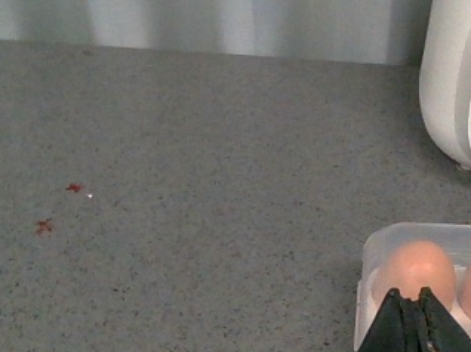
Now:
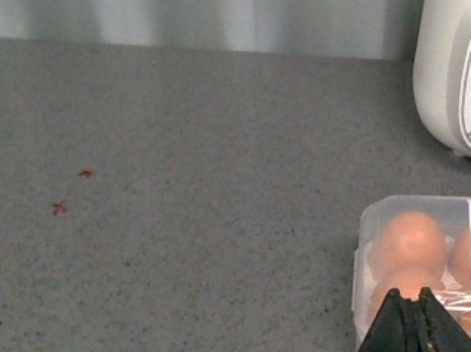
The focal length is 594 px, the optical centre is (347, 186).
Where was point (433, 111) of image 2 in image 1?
[440, 125]
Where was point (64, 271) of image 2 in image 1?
[47, 298]
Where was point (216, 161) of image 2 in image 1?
[212, 175]
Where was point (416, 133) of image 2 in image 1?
[422, 145]
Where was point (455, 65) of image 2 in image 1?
[465, 77]
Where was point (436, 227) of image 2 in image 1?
[444, 257]
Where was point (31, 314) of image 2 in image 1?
[10, 347]
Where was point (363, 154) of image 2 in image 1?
[366, 168]
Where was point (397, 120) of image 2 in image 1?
[402, 130]
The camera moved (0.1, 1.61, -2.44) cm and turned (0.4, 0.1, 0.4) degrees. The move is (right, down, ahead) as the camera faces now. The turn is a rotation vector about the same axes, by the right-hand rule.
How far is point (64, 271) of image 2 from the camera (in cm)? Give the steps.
Same point in image 1: (47, 298)
Lens distortion: small
Corrected for the turn = (47, 298) rotated by (-0.4, -0.1, -0.4) degrees = (46, 305)
Disparity in y = 305 − 271 = 34 px
Pixels from centre = 305 − 186 = 119 px
Depth = (focal length × move down − pixels from centre × move ahead) / disparity = (594 × 1.61 − 119 × (-2.44)) / 34 = (956.34 − (-290.36)) / 34 = 1246.7 / 34 = 36.7 cm
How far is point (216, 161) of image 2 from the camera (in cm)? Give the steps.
Same point in image 1: (212, 175)
Lens distortion: small
Corrected for the turn = (212, 175) rotated by (-0.4, -0.1, -0.4) degrees = (211, 180)
Disparity in y = 180 − 161 = 19 px
Pixels from centre = 180 − 186 = -6 px
Depth = (focal length × move down − pixels from centre × move ahead) / disparity = (594 × 1.61 − (-6) × (-2.44)) / 19 = (956.34 − 14.64) / 19 = 941.7 / 19 = 49.6 cm
